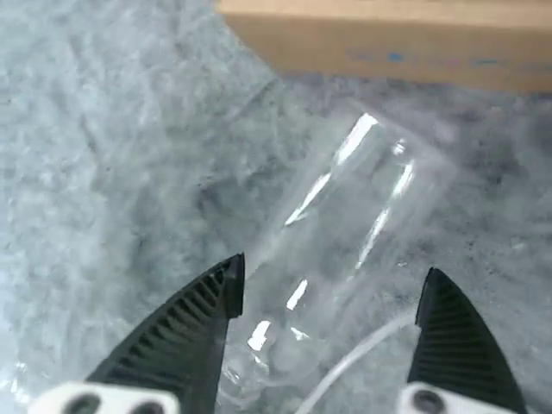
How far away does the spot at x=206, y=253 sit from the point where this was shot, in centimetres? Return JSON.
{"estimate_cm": 17}

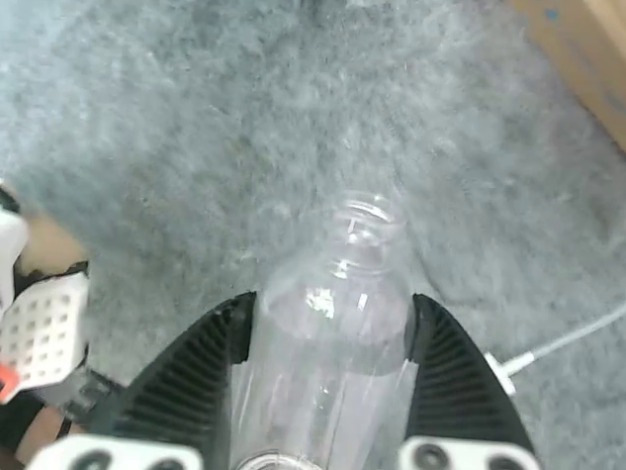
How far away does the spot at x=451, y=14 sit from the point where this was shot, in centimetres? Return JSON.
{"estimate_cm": 19}

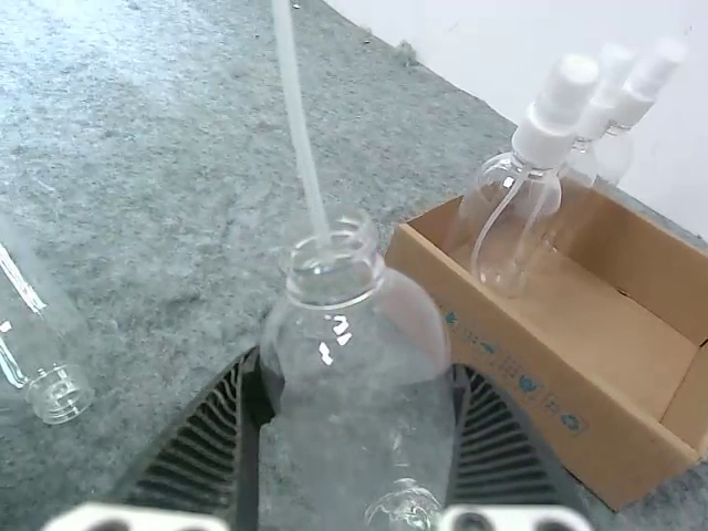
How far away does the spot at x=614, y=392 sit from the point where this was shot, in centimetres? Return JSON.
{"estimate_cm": 21}

